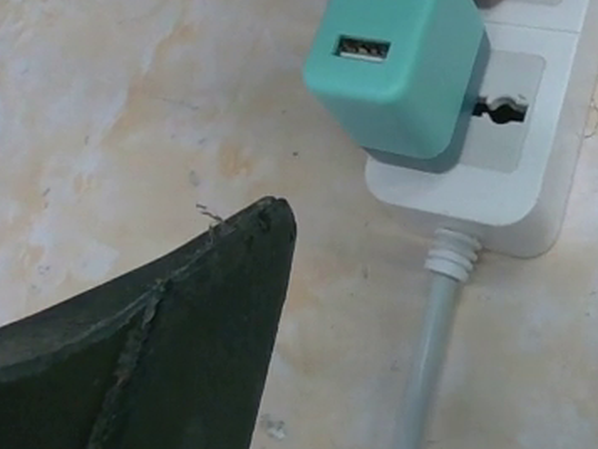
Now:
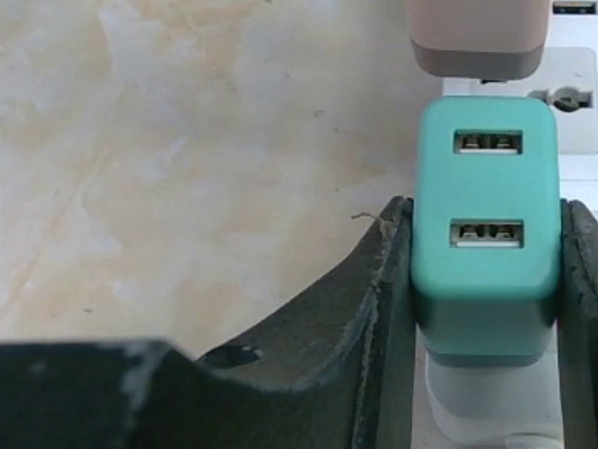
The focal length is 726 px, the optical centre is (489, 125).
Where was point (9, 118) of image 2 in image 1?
out of view
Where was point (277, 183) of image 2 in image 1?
hidden
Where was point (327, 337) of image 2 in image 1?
on the gripper
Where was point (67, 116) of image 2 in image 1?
out of view
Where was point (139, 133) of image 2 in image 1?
out of view
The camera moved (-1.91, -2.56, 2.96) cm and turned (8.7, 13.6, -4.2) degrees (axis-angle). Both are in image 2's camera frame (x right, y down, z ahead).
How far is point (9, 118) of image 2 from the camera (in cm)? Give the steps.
In image 1: out of view, so can't triangulate
Depth ≈ 21.9 cm
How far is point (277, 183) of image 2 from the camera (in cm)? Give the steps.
In image 1: hidden, so can't triangulate
Depth ≈ 21.0 cm
